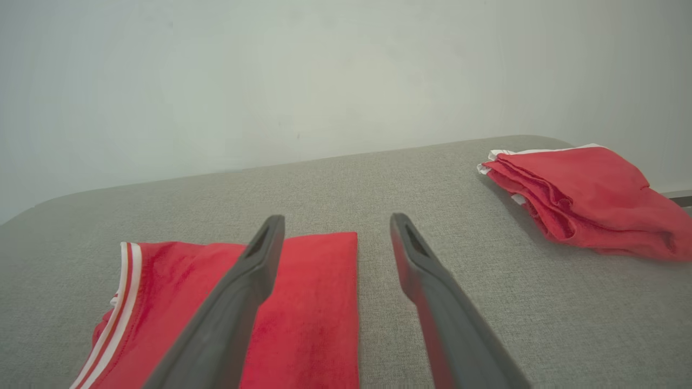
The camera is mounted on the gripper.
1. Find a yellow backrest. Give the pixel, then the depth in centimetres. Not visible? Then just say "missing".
missing
2. garment visible?
yes
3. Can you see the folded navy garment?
no
4. depth of the spot at pixel (91, 126)
Give it in centimetres. Answer in a sentence.
Relative to the camera, the spot at pixel (91, 126) sits at a depth of 58.7 centimeters.
